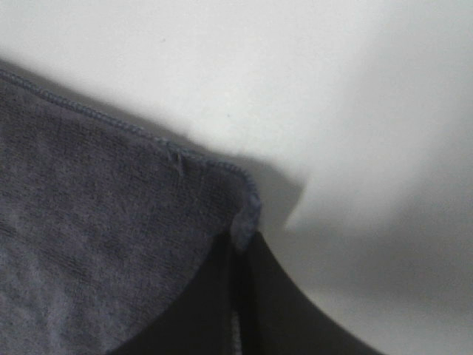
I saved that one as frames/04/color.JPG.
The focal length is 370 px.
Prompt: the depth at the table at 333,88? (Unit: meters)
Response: Roughly 0.115 m.

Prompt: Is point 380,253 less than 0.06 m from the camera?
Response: No.

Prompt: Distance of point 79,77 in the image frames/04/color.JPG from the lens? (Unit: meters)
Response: Roughly 0.145 m.

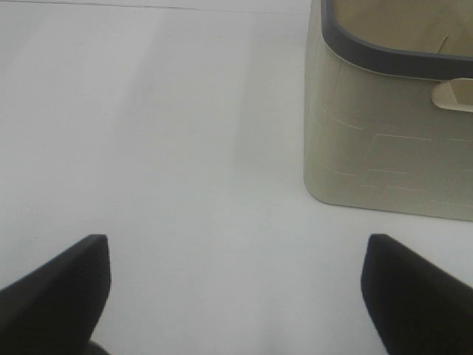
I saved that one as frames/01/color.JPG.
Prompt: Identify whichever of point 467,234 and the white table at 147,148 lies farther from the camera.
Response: The white table at 147,148.

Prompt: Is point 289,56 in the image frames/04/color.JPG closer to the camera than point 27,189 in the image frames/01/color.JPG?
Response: Yes.

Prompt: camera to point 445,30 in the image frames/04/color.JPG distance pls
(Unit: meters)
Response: Roughly 0.103 m.

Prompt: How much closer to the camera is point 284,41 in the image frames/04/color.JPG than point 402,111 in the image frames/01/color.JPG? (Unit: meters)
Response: 0.167 m.

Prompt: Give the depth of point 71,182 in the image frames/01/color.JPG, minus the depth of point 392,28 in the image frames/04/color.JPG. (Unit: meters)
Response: 0.312 m.

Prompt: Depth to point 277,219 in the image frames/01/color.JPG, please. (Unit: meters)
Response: Roughly 0.394 m.

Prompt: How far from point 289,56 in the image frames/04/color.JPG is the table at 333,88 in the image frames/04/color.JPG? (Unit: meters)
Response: Roughly 0.017 m.

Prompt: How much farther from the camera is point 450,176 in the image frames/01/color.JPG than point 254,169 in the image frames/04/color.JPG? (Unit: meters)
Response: 0.211 m.

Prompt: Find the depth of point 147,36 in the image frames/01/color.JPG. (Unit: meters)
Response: Roughly 0.604 m.

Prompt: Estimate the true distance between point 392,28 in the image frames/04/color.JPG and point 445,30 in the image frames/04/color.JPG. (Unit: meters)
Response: Roughly 0.014 m.

